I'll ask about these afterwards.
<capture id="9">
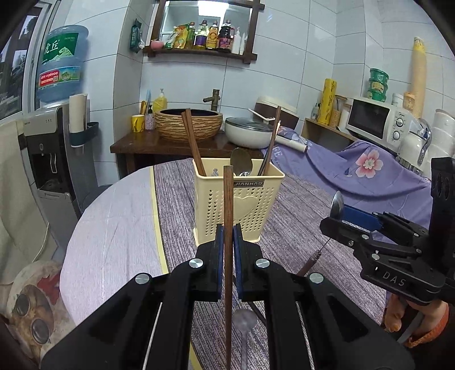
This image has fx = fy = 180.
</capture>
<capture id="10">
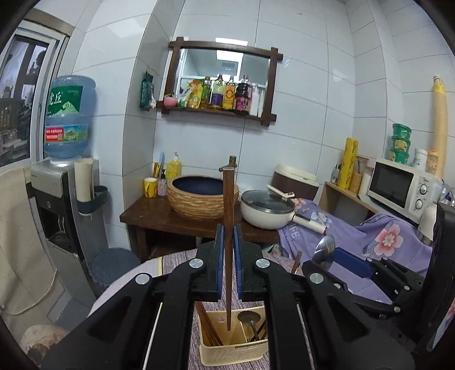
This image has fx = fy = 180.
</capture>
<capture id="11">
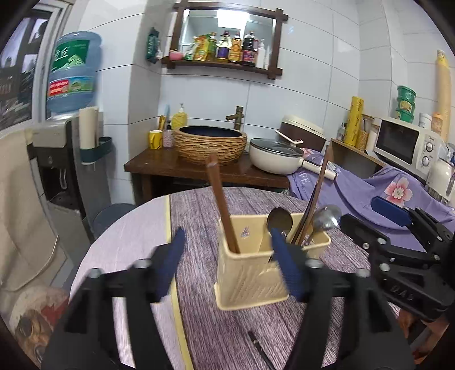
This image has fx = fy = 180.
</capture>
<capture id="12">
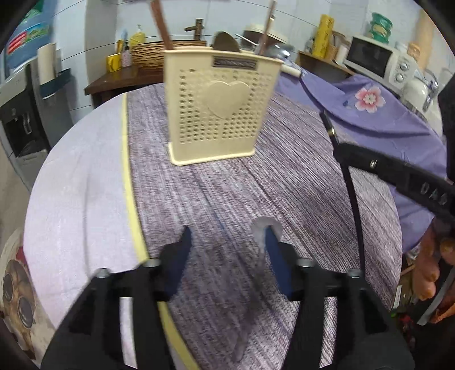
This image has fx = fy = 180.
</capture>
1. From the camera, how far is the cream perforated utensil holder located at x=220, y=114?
The cream perforated utensil holder located at x=220, y=114 sits about 7.9 in away.
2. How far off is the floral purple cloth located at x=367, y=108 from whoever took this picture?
21.4 in from the camera.
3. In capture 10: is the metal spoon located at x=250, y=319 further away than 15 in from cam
No
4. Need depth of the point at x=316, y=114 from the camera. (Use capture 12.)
Its depth is about 18.9 in.
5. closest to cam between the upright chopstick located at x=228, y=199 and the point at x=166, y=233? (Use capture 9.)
I'd say the upright chopstick located at x=228, y=199.
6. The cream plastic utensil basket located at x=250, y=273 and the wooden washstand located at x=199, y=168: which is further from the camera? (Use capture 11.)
the wooden washstand
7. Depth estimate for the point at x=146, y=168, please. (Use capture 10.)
About 41.2 in.
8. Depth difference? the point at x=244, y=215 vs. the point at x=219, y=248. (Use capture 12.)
by 1.2 in
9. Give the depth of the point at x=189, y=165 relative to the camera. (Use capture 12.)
Somewhere near 9.7 in.
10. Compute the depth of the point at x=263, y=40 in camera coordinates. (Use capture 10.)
Somewhere near 36.1 in.
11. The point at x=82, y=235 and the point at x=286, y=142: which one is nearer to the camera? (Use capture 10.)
Going with the point at x=82, y=235.
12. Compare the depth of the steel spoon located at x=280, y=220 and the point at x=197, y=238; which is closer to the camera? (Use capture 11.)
The steel spoon located at x=280, y=220 is the nearer one.
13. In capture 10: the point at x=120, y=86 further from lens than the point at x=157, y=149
No
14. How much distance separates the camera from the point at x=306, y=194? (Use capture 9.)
21.9 in, roughly.
